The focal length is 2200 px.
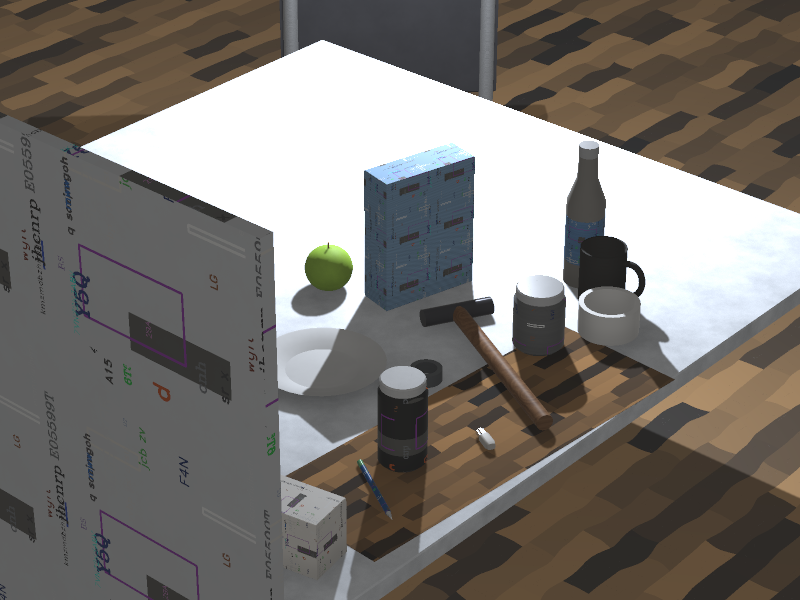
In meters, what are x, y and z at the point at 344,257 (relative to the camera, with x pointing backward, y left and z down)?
(-3.344, 0.084, -0.064)

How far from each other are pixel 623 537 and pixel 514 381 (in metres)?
0.946

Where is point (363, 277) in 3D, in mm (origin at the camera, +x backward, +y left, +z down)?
(-3408, 56, -35)

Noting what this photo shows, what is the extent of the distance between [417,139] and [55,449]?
1.254 m

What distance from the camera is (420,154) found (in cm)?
329.6

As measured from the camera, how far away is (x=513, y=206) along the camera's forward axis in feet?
11.849

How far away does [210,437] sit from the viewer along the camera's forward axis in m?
2.522

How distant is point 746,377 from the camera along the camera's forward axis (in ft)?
14.531

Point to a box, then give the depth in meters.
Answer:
(418,225), 3.282 meters

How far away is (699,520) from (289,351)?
111.9 centimetres

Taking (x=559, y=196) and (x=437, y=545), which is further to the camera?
(x=559, y=196)

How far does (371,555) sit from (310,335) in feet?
1.721

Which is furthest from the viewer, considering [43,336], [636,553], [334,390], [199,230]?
[636,553]

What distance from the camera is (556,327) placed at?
3.187 m

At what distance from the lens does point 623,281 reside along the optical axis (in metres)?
3.314

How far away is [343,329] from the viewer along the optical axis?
10.632 ft

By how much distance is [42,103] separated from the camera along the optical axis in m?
5.529

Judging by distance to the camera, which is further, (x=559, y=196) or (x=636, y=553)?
(x=636, y=553)

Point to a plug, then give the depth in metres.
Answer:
(485, 439), 2.999 metres
